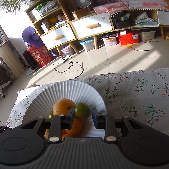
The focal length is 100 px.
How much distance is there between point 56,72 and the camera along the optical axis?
100.6 cm

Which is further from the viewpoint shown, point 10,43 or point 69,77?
point 10,43

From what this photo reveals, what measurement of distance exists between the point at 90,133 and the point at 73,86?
11.3 centimetres

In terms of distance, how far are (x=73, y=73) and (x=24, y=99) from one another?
1.944ft

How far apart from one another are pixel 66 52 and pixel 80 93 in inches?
39.70

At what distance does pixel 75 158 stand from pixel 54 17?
3.928 ft

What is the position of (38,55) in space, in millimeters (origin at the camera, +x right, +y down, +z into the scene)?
(-613, -388, 1144)

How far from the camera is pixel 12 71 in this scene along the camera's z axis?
1.339 metres

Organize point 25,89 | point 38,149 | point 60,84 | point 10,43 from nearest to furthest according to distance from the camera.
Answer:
point 38,149
point 60,84
point 25,89
point 10,43

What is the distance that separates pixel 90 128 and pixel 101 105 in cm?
4.6

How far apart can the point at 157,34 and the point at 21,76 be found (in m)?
2.143

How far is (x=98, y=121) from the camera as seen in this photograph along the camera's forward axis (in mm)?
95

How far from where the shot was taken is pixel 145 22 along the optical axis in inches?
25.71

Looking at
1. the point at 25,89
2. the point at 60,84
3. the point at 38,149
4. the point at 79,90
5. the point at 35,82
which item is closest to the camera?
the point at 38,149

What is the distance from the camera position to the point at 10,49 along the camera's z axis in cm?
127.5

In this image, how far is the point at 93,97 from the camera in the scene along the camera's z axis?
18.4 centimetres

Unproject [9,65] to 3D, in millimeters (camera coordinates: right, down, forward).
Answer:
(-1287, -351, 1273)

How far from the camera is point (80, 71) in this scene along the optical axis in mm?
862

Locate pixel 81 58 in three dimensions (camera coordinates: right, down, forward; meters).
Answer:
(-0.036, -0.271, 1.010)

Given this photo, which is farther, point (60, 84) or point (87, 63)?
point (87, 63)

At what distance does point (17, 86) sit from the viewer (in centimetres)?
122.1

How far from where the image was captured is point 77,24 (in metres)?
0.801

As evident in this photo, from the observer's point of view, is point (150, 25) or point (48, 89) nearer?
point (48, 89)
